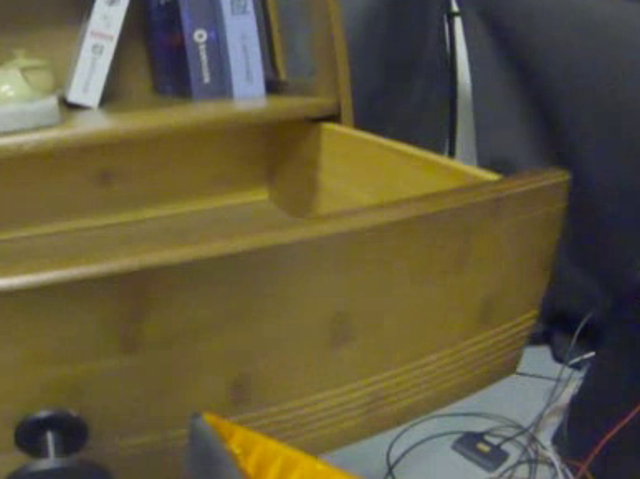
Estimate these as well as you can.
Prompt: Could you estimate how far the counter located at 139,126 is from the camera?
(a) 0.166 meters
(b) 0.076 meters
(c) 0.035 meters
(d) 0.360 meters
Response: (d)

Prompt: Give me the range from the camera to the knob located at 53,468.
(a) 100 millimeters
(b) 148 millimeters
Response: (b)

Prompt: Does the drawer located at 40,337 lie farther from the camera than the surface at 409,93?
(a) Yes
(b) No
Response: (b)

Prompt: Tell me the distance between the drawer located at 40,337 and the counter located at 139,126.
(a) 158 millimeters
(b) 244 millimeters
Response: (b)

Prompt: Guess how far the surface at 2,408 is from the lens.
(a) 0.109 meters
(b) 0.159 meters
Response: (b)

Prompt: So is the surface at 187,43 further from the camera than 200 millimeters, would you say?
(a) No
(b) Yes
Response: (b)

